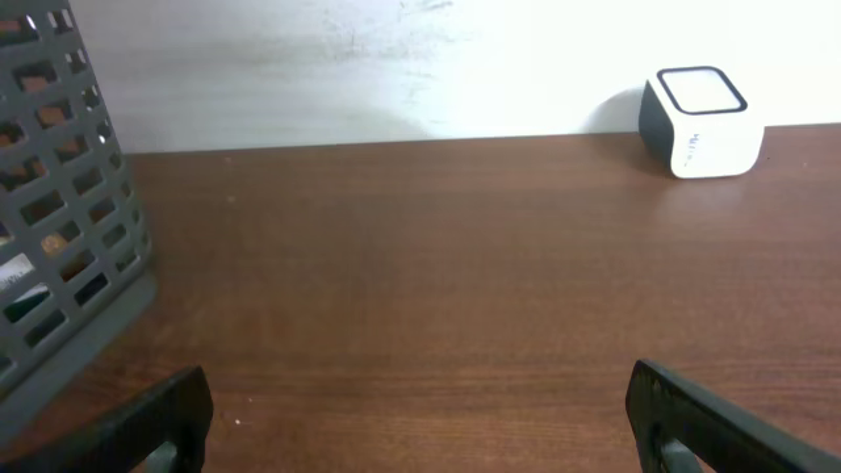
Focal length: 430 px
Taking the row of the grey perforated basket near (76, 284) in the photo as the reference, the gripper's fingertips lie below it.
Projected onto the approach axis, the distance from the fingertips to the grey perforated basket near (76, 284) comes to 16.8 cm.
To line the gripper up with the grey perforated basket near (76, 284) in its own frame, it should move 23.0 cm left and 8.0 cm down.
